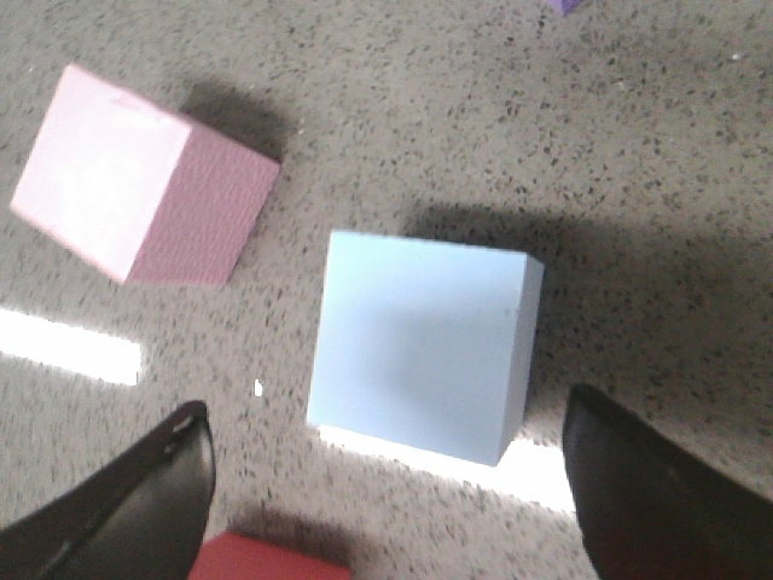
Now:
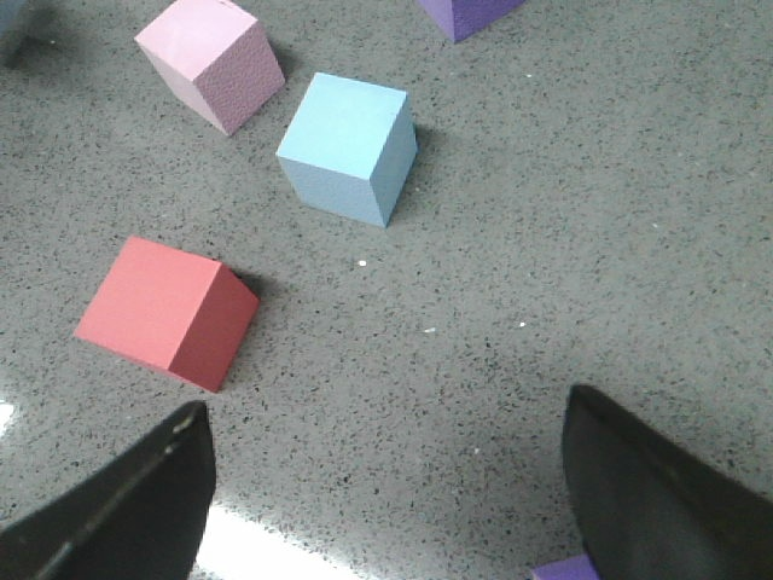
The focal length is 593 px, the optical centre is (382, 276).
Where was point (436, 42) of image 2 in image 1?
[526, 22]
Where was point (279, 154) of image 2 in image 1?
[313, 427]
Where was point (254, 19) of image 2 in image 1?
[186, 130]
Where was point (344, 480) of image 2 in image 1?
out of view
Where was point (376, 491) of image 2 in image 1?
out of view
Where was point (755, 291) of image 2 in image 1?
out of view
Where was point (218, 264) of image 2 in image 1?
out of view
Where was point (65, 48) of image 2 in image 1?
out of view
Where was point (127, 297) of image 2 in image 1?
out of view
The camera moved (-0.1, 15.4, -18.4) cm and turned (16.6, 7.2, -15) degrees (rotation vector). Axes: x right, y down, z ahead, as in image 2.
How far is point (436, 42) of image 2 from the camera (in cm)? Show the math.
Same point in image 1: (526, 22)
Lens distortion: small
With the camera's turn undone = (526, 22) rotated by (-16.6, -7.2, 15) degrees = (476, 241)
Disparity in y = 241 - 42 = 199 px
Pixels from centre = 241 - 276 = -35 px
Depth = (focal length * move down - pixels from centre * move ahead) / disparity = (593 * 15.4 - (-35) * (-18.4)) / 199 = (9132.2 - 644) / 199 = 8488.2 / 199 = 42.7 cm
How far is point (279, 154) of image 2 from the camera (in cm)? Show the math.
Same point in image 1: (313, 427)
Lens distortion: small
With the camera's turn undone = (313, 427) rotated by (-16.6, -7.2, 15) degrees = (155, 598)
Disparity in y = 598 - 154 = 444 px
Pixels from centre = 598 - 276 = 322 px
Depth = (focal length * move down - pixels from centre * move ahead) / disparity = (593 * 15.4 - 322 * (-18.4)) / 444 = (9132.2 - (-5924.8)) / 444 = 15057 / 444 = 33.9 cm
